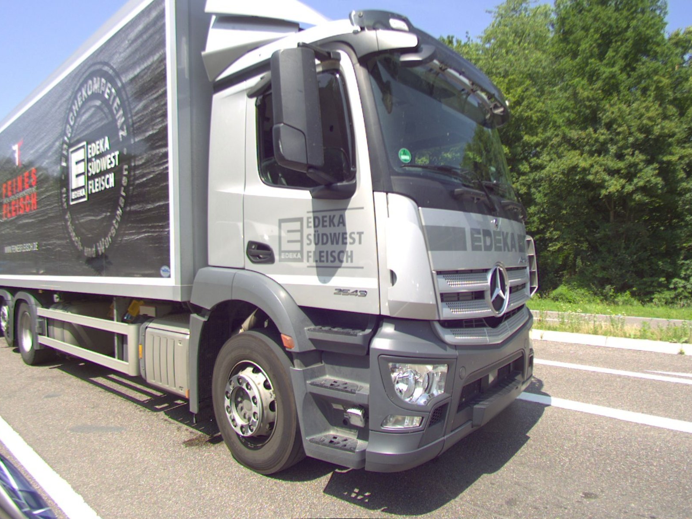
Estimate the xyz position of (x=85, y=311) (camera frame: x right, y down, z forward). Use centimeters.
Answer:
(-332, 65, 553)

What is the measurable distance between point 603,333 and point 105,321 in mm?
7898

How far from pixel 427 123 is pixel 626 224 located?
71.6ft

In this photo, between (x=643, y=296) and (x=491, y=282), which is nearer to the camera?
(x=491, y=282)

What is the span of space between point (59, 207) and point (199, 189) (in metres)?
2.79

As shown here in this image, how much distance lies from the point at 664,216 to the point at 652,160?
4.54 m

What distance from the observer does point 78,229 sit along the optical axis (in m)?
4.82

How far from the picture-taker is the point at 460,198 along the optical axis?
2561 millimetres

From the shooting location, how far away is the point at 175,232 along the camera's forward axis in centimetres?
345

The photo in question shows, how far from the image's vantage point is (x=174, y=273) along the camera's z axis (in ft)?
11.5

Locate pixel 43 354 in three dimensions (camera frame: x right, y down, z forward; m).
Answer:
(-4.43, 1.36, 6.35)

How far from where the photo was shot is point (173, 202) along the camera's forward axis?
136 inches

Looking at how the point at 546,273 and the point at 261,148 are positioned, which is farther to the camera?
the point at 546,273

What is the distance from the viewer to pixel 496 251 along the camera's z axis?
111 inches

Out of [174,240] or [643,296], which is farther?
[643,296]

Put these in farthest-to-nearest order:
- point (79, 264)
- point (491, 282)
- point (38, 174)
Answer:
point (38, 174) → point (79, 264) → point (491, 282)

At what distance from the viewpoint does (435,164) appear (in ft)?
8.37

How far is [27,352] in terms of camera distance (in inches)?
258

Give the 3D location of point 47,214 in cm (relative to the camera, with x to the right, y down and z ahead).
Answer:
(-379, -55, 551)

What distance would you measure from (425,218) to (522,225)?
4.24ft

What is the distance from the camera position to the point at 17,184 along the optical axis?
6322 mm

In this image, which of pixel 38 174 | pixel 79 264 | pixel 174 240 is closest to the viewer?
pixel 174 240

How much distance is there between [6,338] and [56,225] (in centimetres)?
375
